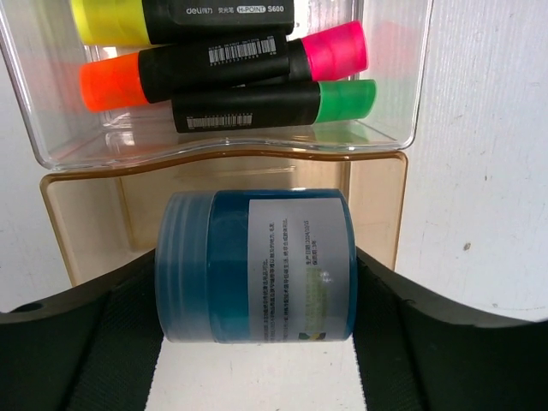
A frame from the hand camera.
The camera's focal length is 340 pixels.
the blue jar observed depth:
10.6 centimeters
